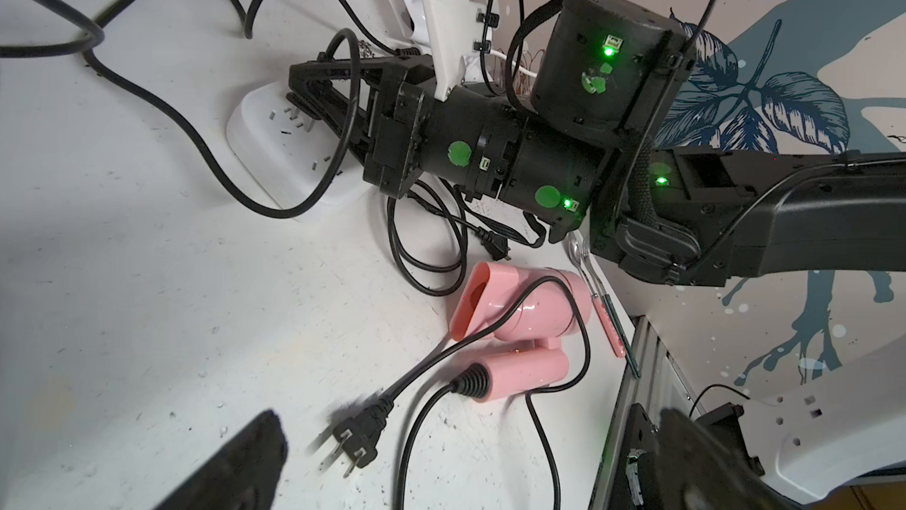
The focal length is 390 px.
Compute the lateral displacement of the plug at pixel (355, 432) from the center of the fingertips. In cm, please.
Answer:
left: 6.6 centimeters
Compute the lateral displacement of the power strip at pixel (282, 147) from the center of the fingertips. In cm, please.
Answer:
left: 12.4 centimeters
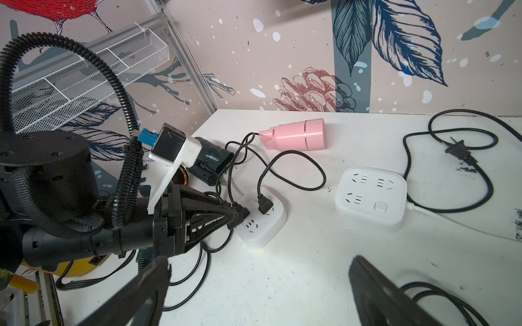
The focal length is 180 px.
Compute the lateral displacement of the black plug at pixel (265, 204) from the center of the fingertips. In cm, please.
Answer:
right: 0.9 centimeters
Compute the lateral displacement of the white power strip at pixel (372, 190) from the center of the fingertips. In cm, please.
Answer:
right: 18.7 centimeters
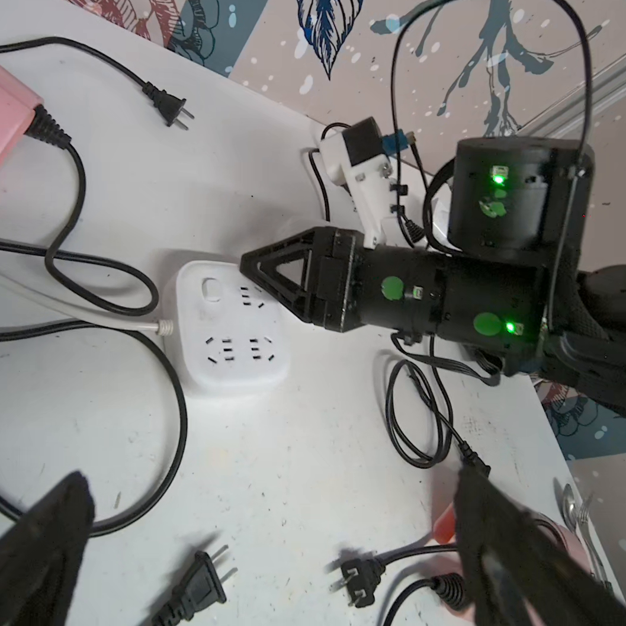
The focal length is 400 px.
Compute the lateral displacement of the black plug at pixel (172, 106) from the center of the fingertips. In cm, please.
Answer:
left: 9.5 centimeters
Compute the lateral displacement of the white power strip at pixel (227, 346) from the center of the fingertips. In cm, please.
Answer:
left: 3.2 centimeters
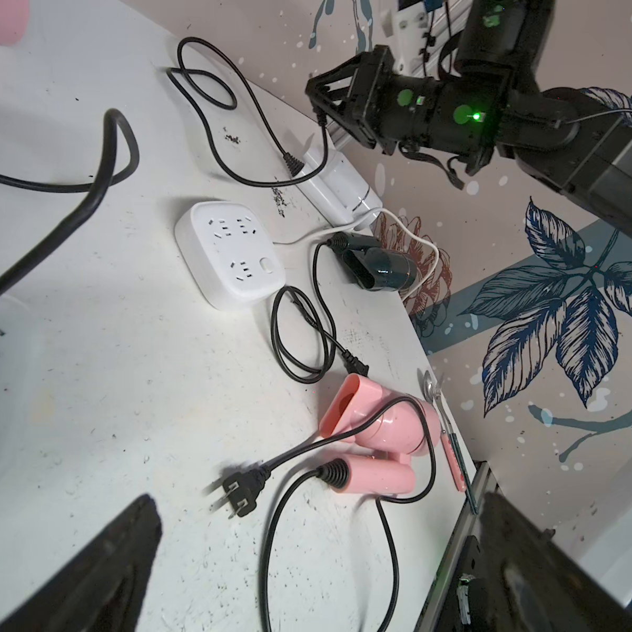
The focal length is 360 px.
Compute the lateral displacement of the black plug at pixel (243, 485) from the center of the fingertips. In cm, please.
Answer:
left: 5.3 centimeters
